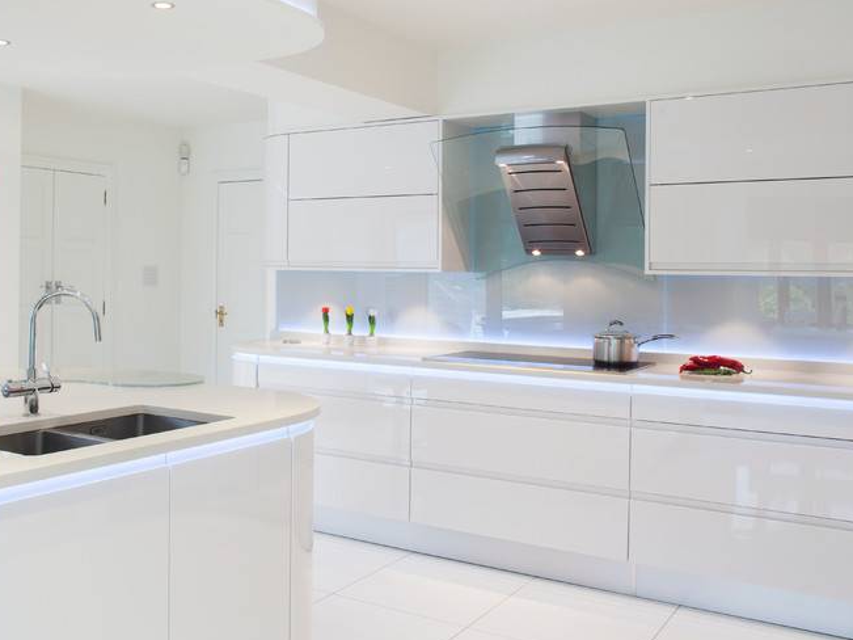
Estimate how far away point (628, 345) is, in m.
4.129
